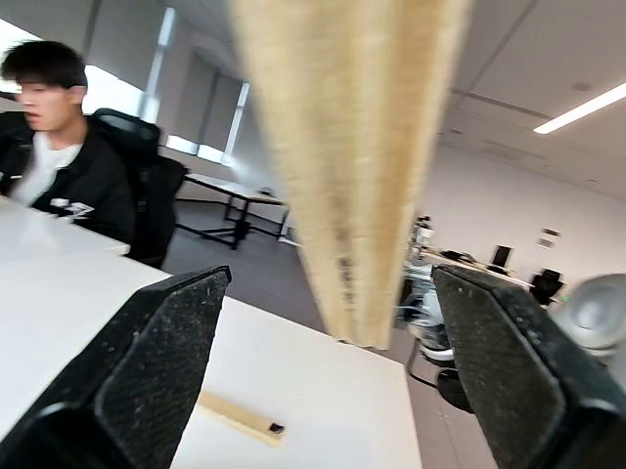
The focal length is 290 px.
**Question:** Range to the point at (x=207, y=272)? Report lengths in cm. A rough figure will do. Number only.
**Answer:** 9

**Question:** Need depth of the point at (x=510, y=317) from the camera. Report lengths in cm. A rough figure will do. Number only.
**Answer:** 6

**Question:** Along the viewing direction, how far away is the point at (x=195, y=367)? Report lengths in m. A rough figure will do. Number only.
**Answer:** 0.08

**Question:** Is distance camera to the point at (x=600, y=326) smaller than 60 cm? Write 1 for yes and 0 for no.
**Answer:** 1

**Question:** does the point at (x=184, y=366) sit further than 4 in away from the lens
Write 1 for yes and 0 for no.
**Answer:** 0

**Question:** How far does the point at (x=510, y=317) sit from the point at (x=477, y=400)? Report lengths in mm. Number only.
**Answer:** 24

